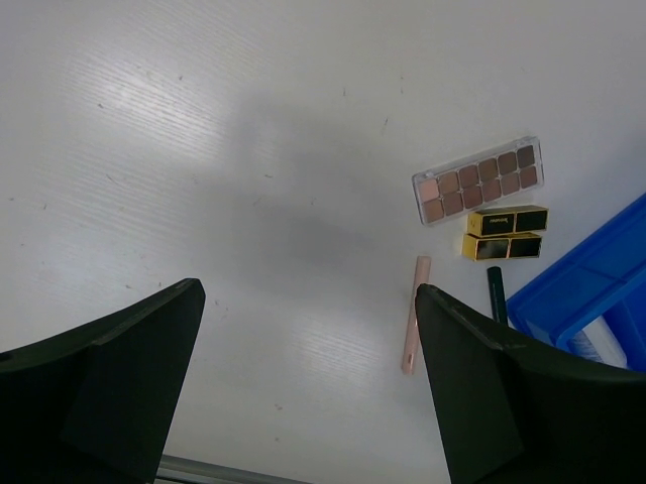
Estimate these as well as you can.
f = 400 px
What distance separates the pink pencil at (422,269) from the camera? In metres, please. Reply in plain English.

The camera is separated from the pink pencil at (422,269) by 0.39 metres.

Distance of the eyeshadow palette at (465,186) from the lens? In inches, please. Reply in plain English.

From the viewpoint of this photo, the eyeshadow palette at (465,186) is 15 inches away.

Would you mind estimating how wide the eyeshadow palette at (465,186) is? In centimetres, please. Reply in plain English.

The breadth of the eyeshadow palette at (465,186) is about 5 centimetres.

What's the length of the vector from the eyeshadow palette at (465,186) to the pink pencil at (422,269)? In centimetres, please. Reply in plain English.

From the eyeshadow palette at (465,186) to the pink pencil at (422,269) it is 9 centimetres.

